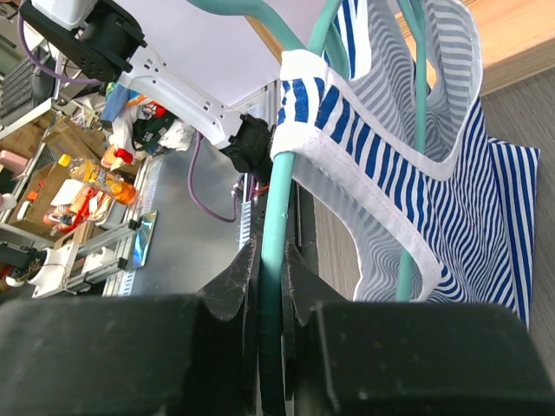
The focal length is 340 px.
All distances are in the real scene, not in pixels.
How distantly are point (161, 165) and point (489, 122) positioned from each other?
0.847 meters

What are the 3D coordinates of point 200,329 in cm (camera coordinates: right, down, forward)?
(-1.0, 1.5, 4.1)

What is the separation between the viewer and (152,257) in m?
0.829

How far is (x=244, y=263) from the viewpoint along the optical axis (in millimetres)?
111

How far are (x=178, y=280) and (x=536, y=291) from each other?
0.622 metres

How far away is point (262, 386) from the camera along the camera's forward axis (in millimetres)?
98

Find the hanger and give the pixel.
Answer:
[276,224]

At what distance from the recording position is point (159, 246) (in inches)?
32.92

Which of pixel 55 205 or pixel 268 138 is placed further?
pixel 55 205

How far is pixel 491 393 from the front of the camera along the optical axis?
0.094ft

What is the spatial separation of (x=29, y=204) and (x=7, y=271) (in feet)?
6.748

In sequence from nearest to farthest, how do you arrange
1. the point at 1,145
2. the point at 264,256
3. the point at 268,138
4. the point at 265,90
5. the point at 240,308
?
the point at 240,308 → the point at 264,256 → the point at 268,138 → the point at 265,90 → the point at 1,145

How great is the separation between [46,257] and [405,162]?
1.100m

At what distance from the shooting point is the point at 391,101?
18.5 centimetres

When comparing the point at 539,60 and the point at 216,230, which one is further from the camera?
the point at 216,230

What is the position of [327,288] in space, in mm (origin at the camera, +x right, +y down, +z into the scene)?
(13, 22, 91)

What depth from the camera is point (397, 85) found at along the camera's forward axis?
0.629 ft

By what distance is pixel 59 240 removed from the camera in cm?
279.4
